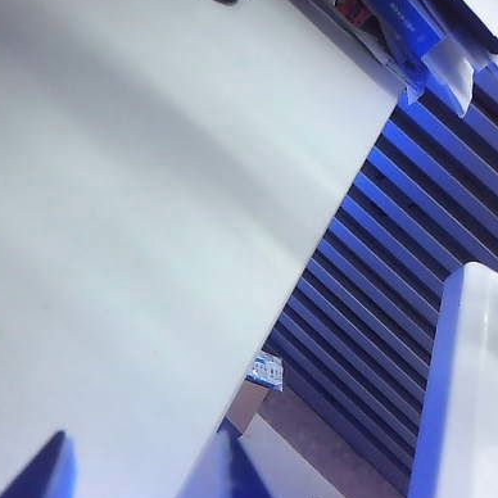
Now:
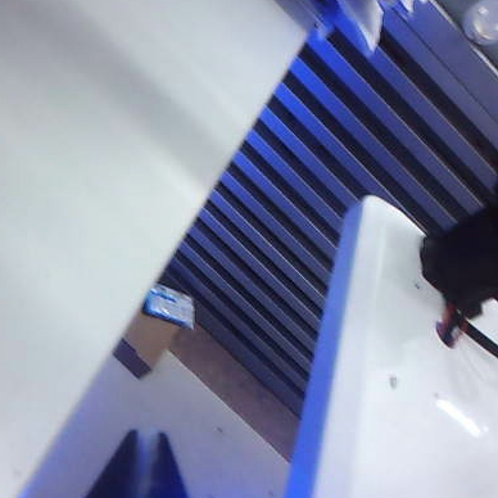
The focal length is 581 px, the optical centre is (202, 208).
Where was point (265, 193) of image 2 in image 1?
[356, 253]
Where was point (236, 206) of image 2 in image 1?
[327, 266]
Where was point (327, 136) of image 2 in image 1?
[421, 195]
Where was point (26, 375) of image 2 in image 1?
[139, 448]
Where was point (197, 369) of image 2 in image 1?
[289, 435]
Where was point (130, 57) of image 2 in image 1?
[226, 137]
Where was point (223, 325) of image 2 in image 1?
[317, 389]
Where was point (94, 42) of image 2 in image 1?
[194, 126]
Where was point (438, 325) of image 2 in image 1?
out of view
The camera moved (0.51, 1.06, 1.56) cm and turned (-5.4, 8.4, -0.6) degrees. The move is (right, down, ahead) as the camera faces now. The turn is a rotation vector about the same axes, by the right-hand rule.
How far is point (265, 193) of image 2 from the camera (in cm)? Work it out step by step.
Match in image 1: (356, 253)
Lens distortion: small
With the camera's turn undone = (356, 253) rotated by (5.4, -8.4, 0.6) degrees = (267, 199)
Shift in y = 199 - 193 = 6 px, too small to triangulate
Depth by eye ≈ 104.1 cm
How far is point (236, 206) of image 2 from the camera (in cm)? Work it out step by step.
Match in image 1: (327, 266)
Lens distortion: small
With the camera's turn undone = (327, 266) rotated by (5.4, -8.4, 0.6) degrees = (239, 211)
Shift in y = 211 - 206 = 5 px, too small to triangulate
Depth by eye ≈ 107.8 cm
